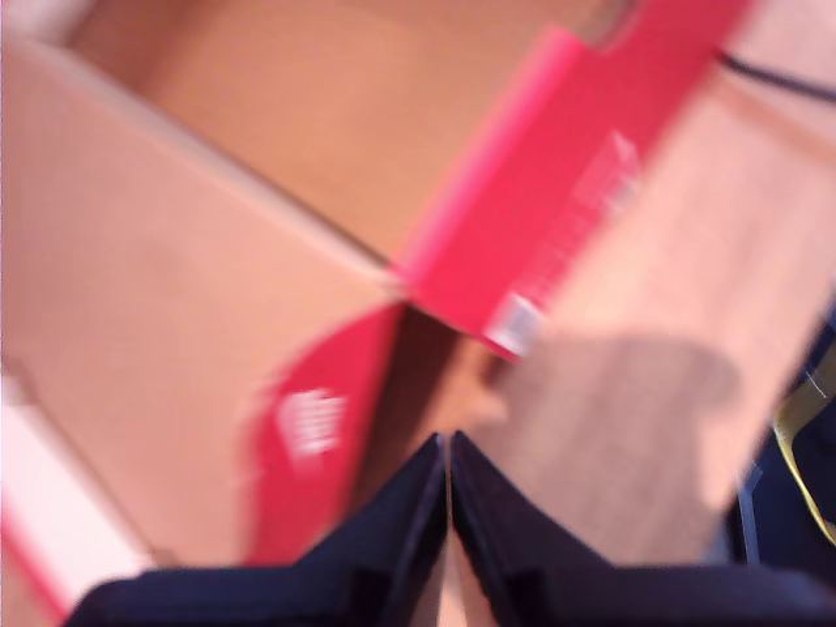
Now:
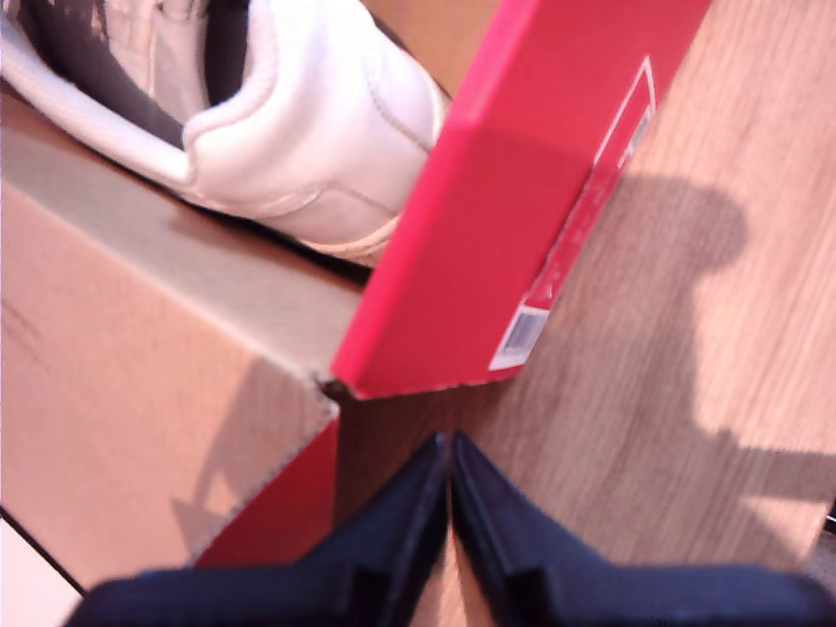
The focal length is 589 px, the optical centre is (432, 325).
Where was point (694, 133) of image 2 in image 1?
[656, 198]
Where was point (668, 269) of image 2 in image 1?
[630, 293]
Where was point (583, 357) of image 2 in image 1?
[560, 354]
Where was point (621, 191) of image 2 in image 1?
[600, 234]
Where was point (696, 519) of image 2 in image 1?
[636, 484]
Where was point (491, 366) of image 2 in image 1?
[489, 334]
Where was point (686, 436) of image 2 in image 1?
[633, 419]
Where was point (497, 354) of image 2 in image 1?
[494, 325]
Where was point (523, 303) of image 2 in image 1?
[517, 290]
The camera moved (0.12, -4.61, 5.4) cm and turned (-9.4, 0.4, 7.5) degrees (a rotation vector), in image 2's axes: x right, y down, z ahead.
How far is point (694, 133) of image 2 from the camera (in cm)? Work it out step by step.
In image 1: (656, 198)
Lens distortion: small
Corrected for the turn = (656, 198) rotated by (9.4, -0.4, -7.5) degrees = (638, 63)
Shift in y = 63 - 133 = -70 px
Pixels from centre = 63 - 325 = -262 px
Depth = (focal length * move down - pixels from centre * move ahead) / shift = (589 * (-4.61) - (-262) * 5.4) / (-70) = (-2715.29 - (-1414.8)) / (-70) = -1300.49 / (-70) = 18.6 cm
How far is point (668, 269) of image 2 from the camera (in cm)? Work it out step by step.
In image 1: (630, 293)
Lens distortion: small
Corrected for the turn = (630, 293) rotated by (9.4, -0.4, -7.5) degrees = (618, 169)
Shift in y = 169 - 269 = -100 px
Pixels from centre = 169 - 325 = -156 px
Depth = (focal length * move down - pixels from centre * move ahead) / shift = (589 * (-4.61) - (-156) * 5.4) / (-100) = (-2715.29 - (-842.4)) / (-100) = -1872.89 / (-100) = 18.7 cm
